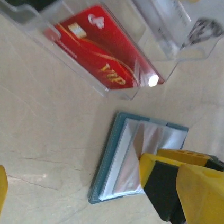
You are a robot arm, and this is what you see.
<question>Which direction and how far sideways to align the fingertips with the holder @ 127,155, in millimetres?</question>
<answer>42 millimetres right</answer>
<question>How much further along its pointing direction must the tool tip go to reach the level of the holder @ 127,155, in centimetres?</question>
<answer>11.2 centimetres</answer>
